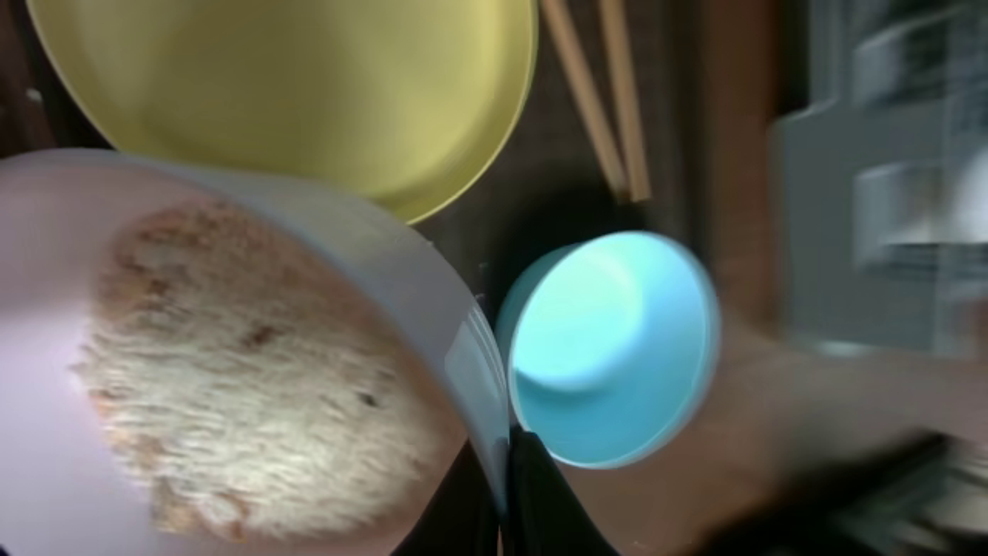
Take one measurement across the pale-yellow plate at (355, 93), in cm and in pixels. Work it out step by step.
Real span ~ 16.7 cm
Edges: (85, 111), (519, 111)
Span in the image = 519 - 85 = 434 px
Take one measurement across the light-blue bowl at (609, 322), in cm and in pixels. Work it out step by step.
Real span ~ 11.5 cm
Edges: (587, 243), (640, 458)
Span in the image = sqrt((640 - 587)**2 + (458 - 243)**2) = 221 px
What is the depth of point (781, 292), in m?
0.347
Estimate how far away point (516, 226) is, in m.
0.262
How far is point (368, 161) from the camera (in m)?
0.226
